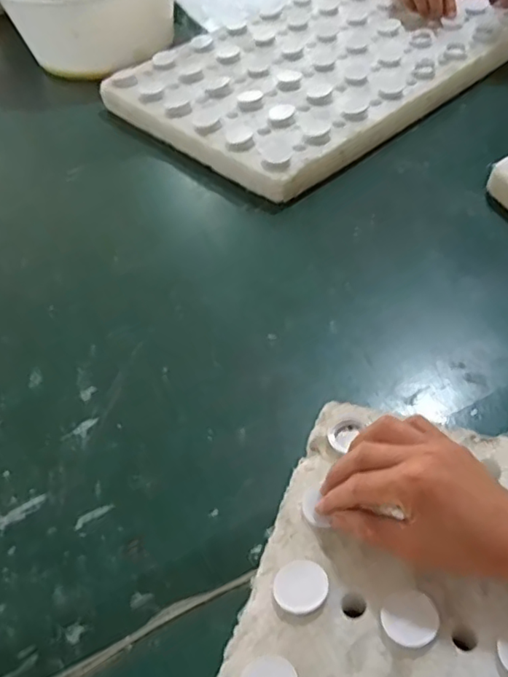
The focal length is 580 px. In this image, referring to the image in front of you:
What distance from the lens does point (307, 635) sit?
334 millimetres

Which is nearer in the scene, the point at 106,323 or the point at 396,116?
the point at 106,323

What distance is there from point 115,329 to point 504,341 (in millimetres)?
383

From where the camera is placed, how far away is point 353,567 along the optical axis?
360 millimetres

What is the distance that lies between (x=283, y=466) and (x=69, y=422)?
19.4 centimetres

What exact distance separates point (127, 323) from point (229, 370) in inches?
5.09

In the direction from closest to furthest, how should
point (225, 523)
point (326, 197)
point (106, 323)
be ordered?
point (225, 523) < point (106, 323) < point (326, 197)

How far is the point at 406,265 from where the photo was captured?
625 millimetres

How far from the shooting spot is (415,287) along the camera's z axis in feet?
1.97

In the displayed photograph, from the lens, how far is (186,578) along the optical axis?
41.1 cm

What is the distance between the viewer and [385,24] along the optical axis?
950 mm

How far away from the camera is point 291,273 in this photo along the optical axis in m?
0.62

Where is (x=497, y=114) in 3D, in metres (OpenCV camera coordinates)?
(0.345, -0.313, 0.833)

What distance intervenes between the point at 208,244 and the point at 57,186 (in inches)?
9.25

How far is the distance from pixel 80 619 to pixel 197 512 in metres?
0.11

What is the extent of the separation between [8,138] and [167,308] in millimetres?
446

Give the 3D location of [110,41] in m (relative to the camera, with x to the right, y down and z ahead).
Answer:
(-0.214, -0.449, 0.987)

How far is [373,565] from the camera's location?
0.36m

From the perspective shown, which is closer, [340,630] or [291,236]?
[340,630]

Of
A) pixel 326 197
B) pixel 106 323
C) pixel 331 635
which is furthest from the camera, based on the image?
pixel 326 197

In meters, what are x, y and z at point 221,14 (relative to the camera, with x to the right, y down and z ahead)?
(-0.052, -0.584, 1.155)

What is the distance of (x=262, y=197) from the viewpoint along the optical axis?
0.73 m

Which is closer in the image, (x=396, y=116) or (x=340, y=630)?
(x=340, y=630)
